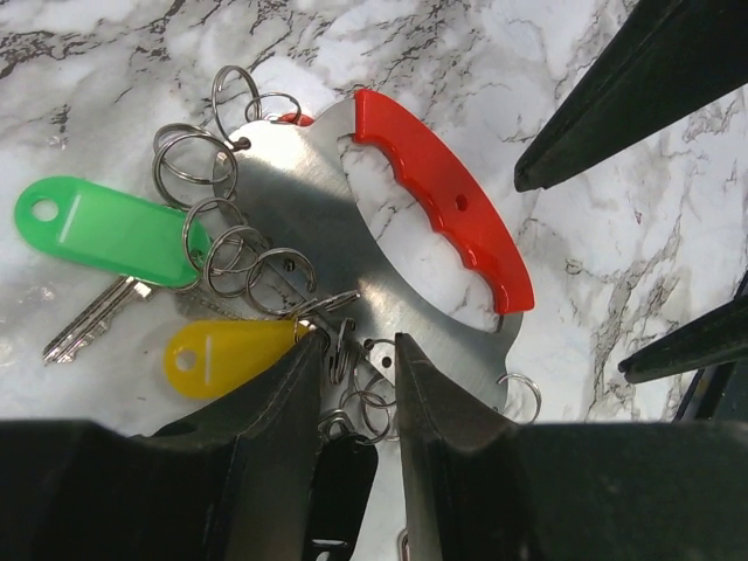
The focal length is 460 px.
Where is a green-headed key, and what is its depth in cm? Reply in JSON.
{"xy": [97, 227], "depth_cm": 12.4}
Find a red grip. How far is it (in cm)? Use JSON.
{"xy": [461, 210], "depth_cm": 19.0}
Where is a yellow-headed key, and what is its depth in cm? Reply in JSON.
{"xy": [212, 357], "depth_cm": 13.1}
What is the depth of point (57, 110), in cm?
12.5
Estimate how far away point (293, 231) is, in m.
0.155
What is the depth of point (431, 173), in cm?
18.1
